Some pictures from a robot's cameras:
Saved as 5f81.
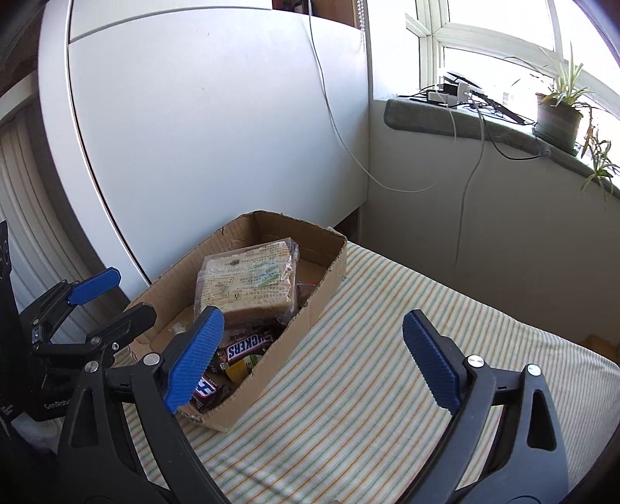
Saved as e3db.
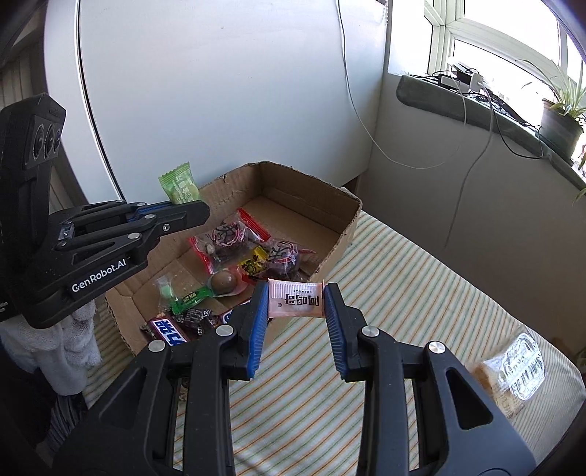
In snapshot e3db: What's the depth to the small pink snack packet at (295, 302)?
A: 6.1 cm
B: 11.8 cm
B
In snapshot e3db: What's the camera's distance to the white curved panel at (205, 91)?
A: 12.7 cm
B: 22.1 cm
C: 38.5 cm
B
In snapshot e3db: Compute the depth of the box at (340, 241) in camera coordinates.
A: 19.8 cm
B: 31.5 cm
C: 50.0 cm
A
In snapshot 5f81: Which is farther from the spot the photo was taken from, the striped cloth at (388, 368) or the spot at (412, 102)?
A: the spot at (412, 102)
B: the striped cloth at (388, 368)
A
